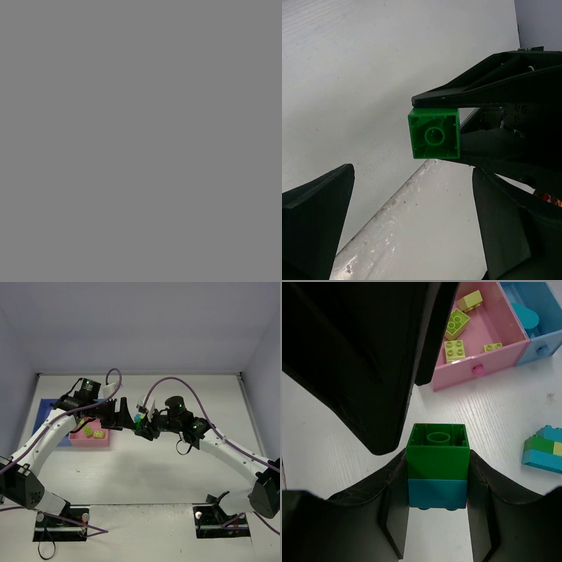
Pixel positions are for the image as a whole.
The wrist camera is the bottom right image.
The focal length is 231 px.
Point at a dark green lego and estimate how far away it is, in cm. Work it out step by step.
Pixel: (438, 452)
Edge pixels: (406, 451), (469, 451)
Size in the image = 469 - 406 = 63 px
Real size ≈ 3.1 cm
Distance = focal length · real size / size in the image = 231 · 3.1 / 63 = 11.4 cm
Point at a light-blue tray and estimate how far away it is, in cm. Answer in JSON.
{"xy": [545, 339], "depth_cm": 33.4}
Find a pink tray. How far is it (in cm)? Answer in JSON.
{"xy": [486, 363], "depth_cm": 34.8}
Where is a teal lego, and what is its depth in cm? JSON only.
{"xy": [436, 493], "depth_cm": 12.3}
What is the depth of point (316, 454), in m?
0.35
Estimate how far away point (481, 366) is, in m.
0.35
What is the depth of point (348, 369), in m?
0.08
